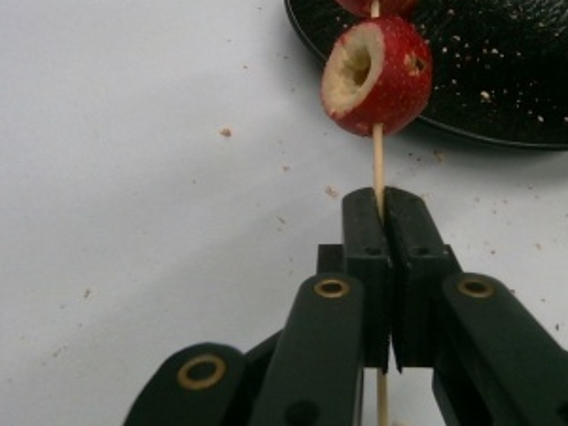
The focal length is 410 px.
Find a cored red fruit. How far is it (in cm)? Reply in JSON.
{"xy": [377, 74], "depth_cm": 8.5}
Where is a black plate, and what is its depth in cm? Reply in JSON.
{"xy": [544, 88], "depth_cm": 22.1}
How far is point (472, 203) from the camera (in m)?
0.179
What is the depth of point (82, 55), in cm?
19.8
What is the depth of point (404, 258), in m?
0.077
